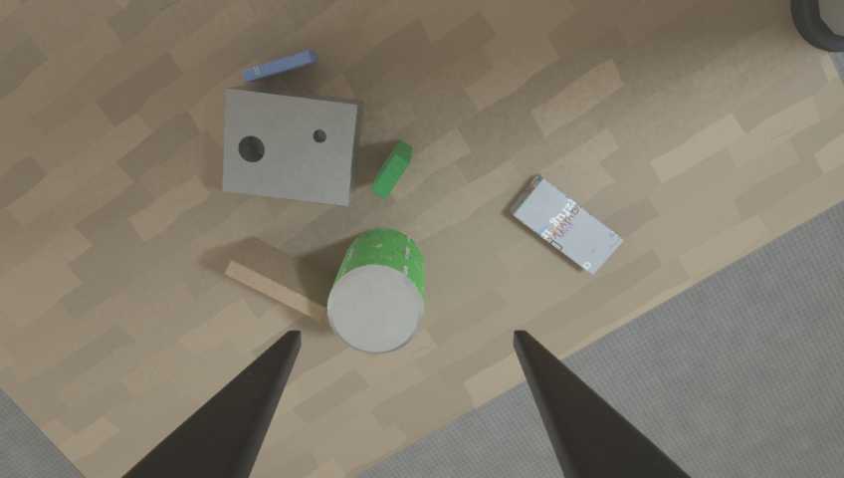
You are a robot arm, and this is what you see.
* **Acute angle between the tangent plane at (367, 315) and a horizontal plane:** 0°
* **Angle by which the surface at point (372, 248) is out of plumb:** 0°
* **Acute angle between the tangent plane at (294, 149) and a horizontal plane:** 0°
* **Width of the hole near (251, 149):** 21 millimeters
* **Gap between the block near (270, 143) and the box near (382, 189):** 19 millimeters
